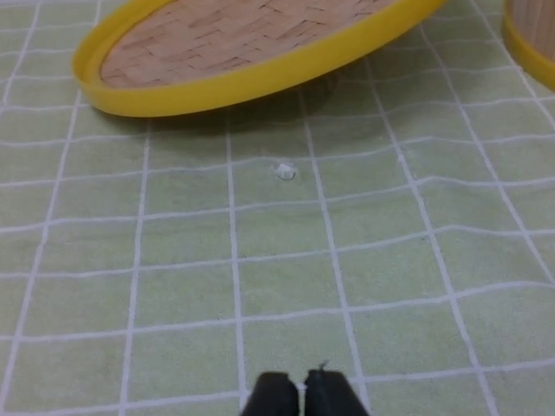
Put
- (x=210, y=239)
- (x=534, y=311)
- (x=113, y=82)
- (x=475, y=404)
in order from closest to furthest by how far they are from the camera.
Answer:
(x=475, y=404)
(x=534, y=311)
(x=210, y=239)
(x=113, y=82)

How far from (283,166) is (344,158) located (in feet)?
0.12

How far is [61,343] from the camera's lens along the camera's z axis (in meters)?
0.31

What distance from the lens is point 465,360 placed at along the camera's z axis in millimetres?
291

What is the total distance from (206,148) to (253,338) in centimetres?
15.1

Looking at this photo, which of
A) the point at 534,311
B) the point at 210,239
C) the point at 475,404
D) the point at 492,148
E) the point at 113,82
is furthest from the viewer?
the point at 113,82

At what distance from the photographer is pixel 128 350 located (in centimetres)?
30.5

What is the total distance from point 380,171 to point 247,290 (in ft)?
0.37

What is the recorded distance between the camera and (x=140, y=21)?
541mm

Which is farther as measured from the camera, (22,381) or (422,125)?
(422,125)

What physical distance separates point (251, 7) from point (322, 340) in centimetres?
30.6

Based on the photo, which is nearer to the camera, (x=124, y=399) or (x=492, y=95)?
(x=124, y=399)

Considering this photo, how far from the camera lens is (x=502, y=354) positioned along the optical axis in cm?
29.2

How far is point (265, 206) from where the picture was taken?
14.79 inches

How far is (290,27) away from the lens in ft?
1.61

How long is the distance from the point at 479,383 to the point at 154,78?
11.13 inches

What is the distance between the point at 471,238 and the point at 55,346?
19.8 cm

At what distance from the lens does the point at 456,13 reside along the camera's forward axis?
0.54 meters

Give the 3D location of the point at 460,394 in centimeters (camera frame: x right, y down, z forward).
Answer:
(7.2, 7.3, 27.9)

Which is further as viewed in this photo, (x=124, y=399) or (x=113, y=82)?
(x=113, y=82)

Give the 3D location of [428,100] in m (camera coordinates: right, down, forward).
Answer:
(0.094, -0.067, 0.449)

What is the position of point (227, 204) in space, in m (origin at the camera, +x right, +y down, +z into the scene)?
(-0.027, -0.002, 0.380)

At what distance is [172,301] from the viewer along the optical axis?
12.85 inches
